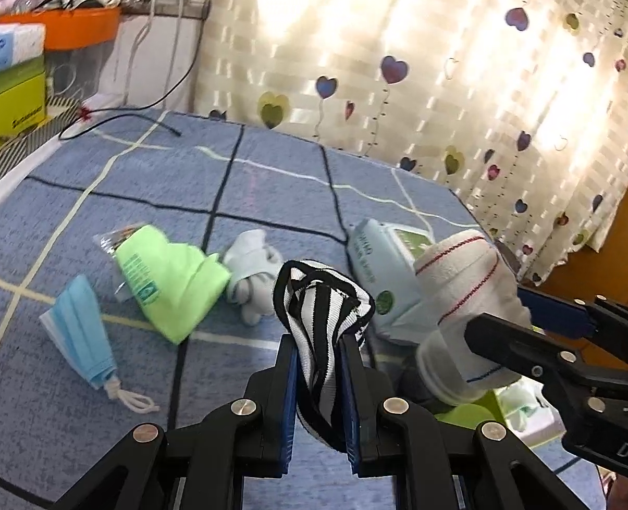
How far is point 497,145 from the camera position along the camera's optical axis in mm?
712

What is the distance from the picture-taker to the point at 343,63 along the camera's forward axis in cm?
56.2

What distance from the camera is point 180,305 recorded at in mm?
240

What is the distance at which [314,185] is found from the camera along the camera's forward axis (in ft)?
1.605

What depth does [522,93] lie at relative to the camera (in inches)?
23.08

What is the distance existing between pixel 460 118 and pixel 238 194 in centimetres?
60.2

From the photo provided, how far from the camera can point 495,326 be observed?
0.117 m

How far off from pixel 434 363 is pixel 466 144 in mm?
683

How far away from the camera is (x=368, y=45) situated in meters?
0.566

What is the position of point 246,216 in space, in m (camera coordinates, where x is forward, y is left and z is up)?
(0.370, 0.079, 0.045)

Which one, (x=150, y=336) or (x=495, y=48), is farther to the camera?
(x=495, y=48)

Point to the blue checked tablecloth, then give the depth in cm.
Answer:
(83,206), 28.9 cm

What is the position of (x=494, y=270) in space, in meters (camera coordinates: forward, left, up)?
(0.131, -0.083, -0.007)

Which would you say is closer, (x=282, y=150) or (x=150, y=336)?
(x=150, y=336)

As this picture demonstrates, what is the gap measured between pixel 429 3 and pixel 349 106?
0.310 meters

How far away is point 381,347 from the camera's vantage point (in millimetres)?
291

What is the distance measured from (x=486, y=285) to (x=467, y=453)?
8.7 cm

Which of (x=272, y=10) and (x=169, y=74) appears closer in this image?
(x=272, y=10)
